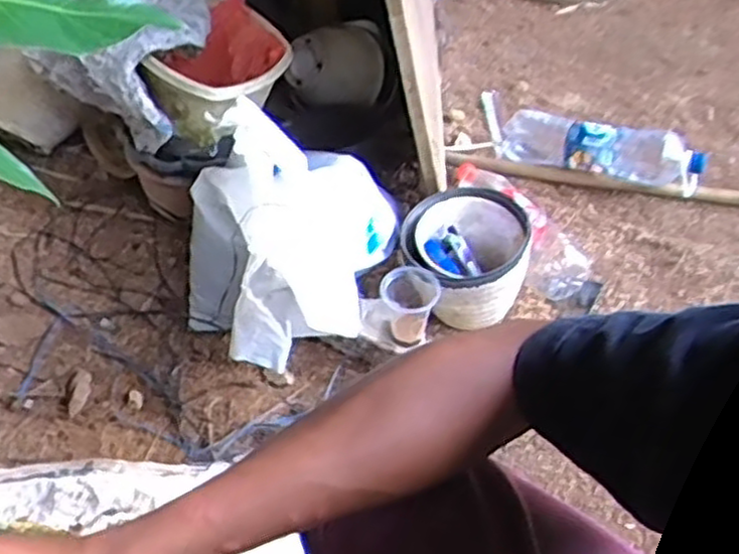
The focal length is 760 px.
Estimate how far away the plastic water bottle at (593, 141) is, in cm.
126.3
